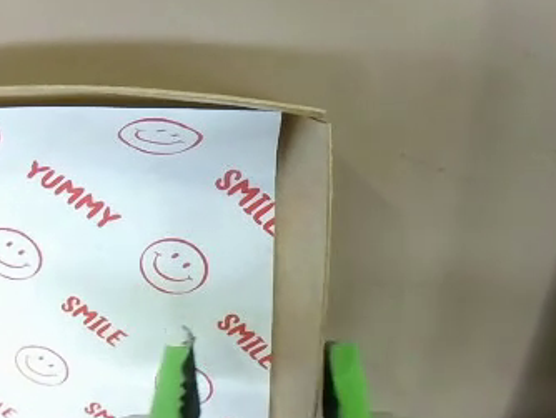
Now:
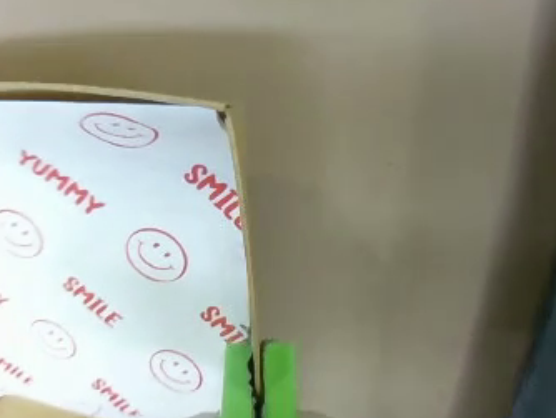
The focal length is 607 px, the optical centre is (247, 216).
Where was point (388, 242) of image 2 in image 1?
[446, 268]
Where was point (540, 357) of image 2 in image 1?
out of view
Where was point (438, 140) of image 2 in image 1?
[511, 153]
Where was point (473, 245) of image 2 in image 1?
[539, 271]
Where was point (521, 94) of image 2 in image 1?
out of view
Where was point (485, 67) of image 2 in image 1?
out of view
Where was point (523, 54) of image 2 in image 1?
out of view
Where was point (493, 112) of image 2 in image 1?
out of view
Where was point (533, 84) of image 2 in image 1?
out of view
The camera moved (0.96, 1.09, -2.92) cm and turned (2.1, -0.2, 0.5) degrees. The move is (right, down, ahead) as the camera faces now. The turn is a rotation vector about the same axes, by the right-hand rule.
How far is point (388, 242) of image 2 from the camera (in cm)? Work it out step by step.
Match in image 1: (446, 268)
Lens distortion: too large to triangulate
Estimated depth ≈ 18.1 cm
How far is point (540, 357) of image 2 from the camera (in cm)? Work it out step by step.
Match in image 1: out of view, so can't triangulate
Estimated depth ≈ 18.9 cm
